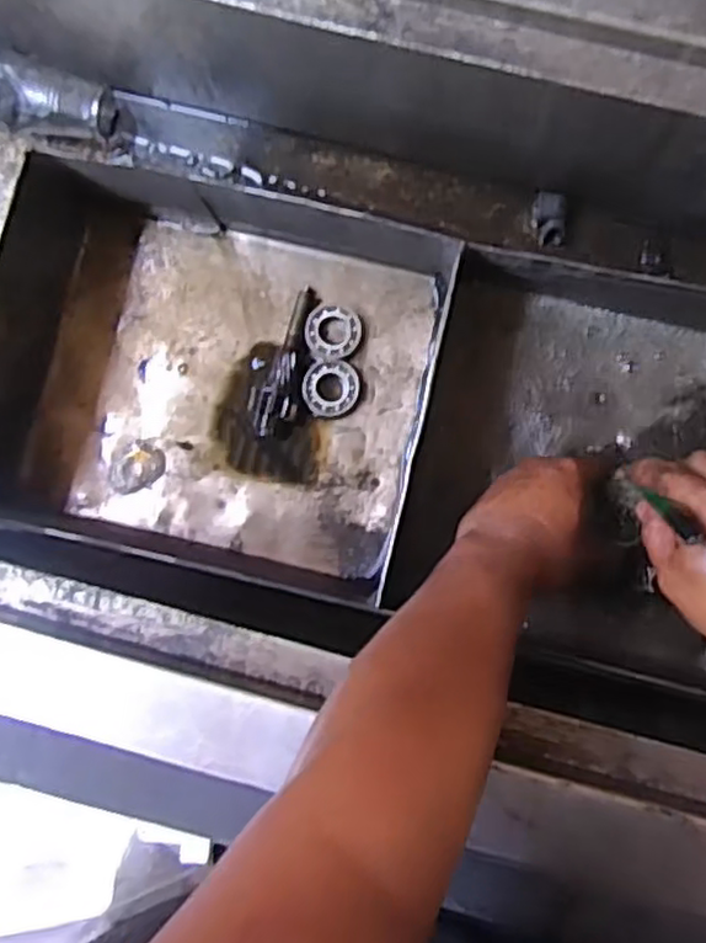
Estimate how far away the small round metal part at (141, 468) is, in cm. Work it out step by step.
Opposite edges: (110, 469), (166, 469)
Physical size ≈ 4.7 cm
Size in pixels = 166 - 110 = 56 px
Focal length ≈ 810 px
Distance from the camera = focal length × physical size / size in pixels = 810 × 4.7 / 56 = 68.0 cm
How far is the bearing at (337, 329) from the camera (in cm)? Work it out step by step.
Opposite edges: (303, 331), (364, 331)
Physical size ≈ 5.0 cm
Size in pixels = 364 - 303 = 61 px
Distance from the camera = focal length × physical size / size in pixels = 810 × 5.0 / 61 = 66.4 cm
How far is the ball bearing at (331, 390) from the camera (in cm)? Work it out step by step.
Opposite edges: (301, 390), (362, 390)
Physical size ≈ 5.0 cm
Size in pixels = 362 - 301 = 61 px
Distance from the camera = focal length × physical size / size in pixels = 810 × 5.0 / 61 = 66.4 cm
